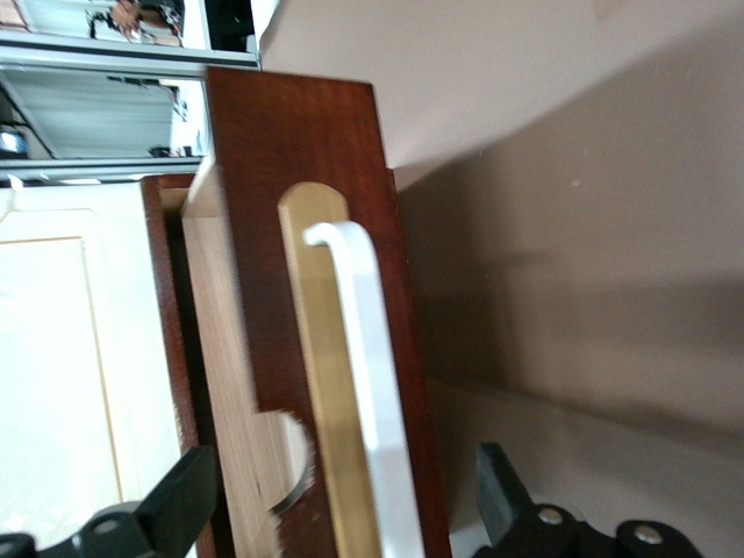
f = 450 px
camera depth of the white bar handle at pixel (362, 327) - 0.157 m
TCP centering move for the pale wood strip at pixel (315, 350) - Left: 0.010 m, then up: 0.027 m
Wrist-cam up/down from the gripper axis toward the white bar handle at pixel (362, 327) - Up
